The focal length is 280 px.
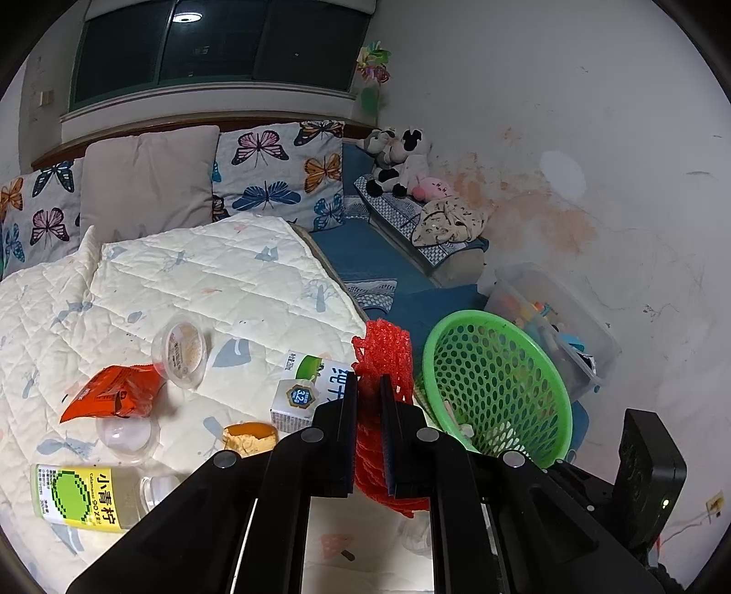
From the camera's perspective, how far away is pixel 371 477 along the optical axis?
11.3cm

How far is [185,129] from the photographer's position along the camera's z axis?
0.707 m

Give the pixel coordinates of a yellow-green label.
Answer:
(77, 498)

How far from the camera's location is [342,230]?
1214 mm

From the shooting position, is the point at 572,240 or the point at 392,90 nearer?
the point at 572,240

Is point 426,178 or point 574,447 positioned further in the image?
point 426,178

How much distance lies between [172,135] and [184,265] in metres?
0.777

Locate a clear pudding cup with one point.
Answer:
(181, 354)

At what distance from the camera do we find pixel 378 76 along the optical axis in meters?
1.024

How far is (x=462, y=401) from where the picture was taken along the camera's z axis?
527 mm

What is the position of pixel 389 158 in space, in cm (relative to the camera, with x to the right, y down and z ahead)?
(11.7, -71.4, 117.7)

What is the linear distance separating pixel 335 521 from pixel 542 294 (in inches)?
37.84

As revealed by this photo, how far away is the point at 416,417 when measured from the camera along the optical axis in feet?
0.304

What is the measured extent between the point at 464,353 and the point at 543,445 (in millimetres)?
212

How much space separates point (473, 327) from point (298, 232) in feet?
1.158

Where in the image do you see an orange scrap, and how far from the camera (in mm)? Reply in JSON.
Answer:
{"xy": [249, 438], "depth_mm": 199}

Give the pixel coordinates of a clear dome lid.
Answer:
(123, 433)

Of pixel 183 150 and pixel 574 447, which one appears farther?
pixel 183 150

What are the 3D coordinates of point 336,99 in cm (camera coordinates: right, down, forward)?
(-19.3, -145.9, 153.4)

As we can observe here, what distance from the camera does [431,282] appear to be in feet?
3.454

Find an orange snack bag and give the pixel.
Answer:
(109, 397)

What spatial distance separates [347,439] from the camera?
3.04 inches
